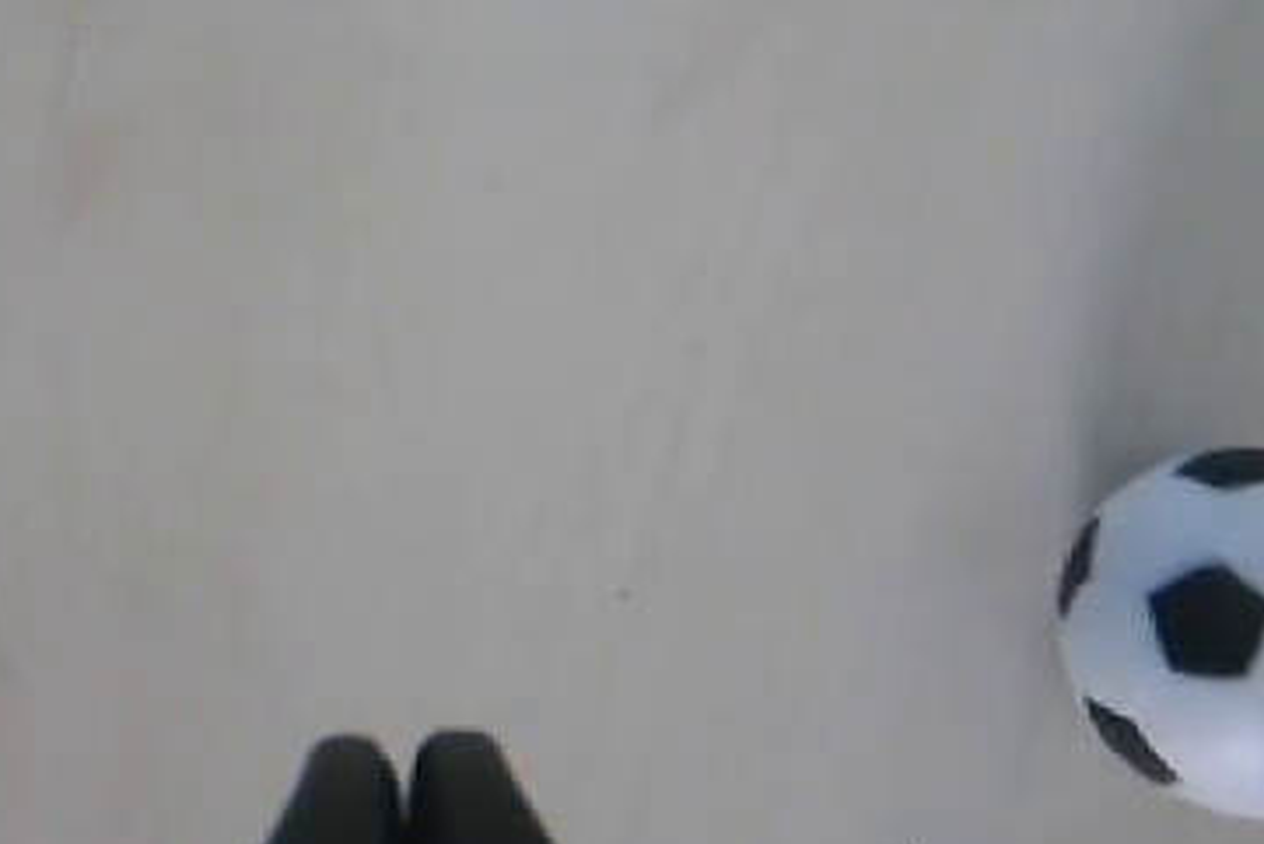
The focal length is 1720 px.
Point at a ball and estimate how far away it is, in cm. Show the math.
Position in the image: (1255, 632)
Opposite edges: (1256, 450), (1256, 817)
Span in pixels = 817 - 450 = 367 px
True span ≈ 3.5 cm
Depth = focal length * true span / span in pixels = 1720 * 3.5 / 367 = 16.4 cm
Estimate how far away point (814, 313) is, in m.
0.180
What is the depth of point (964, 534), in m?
0.184
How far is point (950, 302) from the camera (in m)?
0.182
